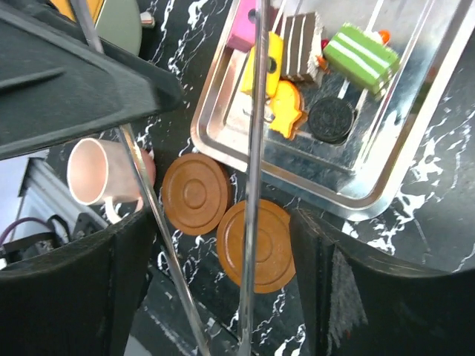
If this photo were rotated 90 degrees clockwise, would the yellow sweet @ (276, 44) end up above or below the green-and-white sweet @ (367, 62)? Above.
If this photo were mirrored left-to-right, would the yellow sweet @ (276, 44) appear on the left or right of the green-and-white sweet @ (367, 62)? Right.
